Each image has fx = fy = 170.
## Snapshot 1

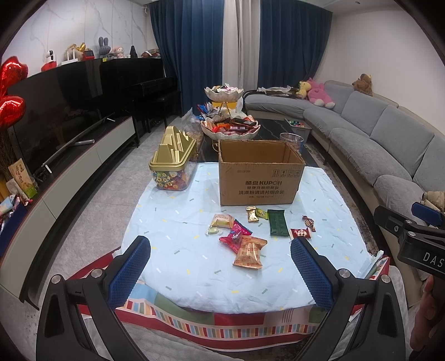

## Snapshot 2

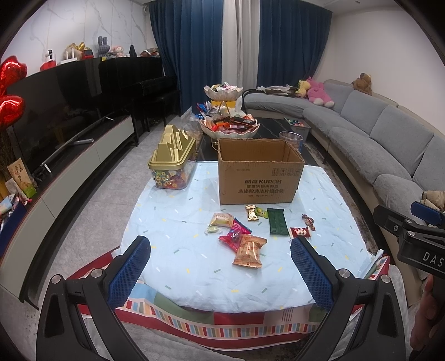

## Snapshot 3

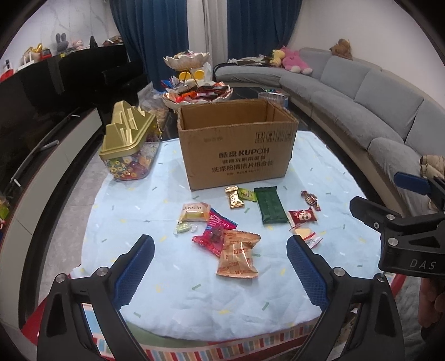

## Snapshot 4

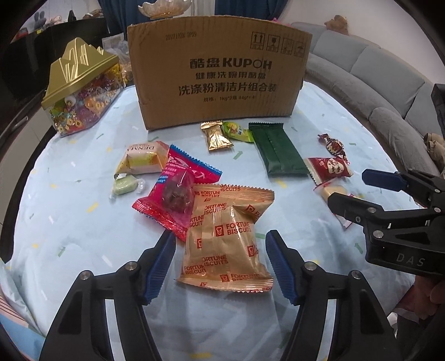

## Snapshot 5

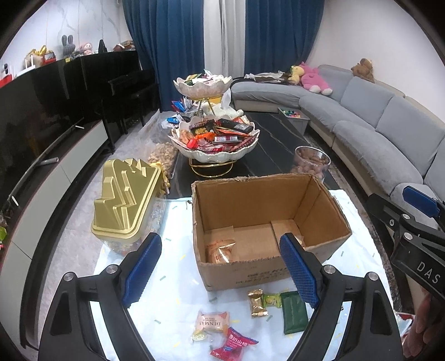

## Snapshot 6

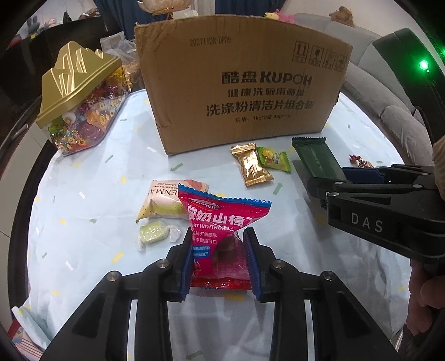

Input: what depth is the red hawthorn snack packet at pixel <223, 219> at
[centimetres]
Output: ~9.5 cm.
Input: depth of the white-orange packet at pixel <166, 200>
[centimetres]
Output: ~13.5 cm.
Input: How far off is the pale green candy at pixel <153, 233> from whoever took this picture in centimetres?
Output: ~14.0 cm.
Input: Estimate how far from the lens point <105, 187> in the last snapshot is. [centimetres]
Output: ~17.6 cm.
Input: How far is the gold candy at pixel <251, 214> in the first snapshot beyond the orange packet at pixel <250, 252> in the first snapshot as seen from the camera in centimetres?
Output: ~11.7 cm.
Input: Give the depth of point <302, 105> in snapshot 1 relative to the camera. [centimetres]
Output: ~182.0 cm.
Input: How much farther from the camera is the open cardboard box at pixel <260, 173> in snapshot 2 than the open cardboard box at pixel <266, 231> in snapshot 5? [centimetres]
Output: 6.1 cm.
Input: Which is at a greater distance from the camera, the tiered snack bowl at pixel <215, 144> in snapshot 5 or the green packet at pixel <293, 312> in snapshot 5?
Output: The tiered snack bowl.
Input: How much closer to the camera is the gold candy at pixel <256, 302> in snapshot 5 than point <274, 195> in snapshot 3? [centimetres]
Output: 9.8 cm.
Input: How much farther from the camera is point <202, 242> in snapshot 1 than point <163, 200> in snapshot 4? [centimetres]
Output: 28.3 cm.
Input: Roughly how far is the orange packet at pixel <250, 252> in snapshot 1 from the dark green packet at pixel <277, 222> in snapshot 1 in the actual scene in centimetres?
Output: ~13.8 cm.
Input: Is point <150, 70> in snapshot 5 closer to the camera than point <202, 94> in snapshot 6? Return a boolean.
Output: False
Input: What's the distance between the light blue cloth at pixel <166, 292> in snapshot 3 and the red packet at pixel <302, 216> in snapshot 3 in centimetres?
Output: ~28.2 cm.
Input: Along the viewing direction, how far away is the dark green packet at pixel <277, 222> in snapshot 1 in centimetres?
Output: ~44.7 cm.
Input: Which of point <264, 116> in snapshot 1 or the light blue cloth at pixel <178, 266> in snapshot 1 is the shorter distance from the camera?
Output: The light blue cloth at pixel <178, 266> in snapshot 1.
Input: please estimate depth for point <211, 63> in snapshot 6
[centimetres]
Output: ~11.4 cm.
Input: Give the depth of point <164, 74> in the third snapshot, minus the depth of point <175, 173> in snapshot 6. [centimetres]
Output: 186.2 cm.
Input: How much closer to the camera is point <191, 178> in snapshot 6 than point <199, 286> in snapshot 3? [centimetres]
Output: 6.1 cm.
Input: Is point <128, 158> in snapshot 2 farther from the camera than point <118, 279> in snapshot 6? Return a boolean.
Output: True
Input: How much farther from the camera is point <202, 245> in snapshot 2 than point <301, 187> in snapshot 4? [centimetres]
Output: 23.5 cm.
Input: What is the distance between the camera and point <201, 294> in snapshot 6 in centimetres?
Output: ~11.9 cm.
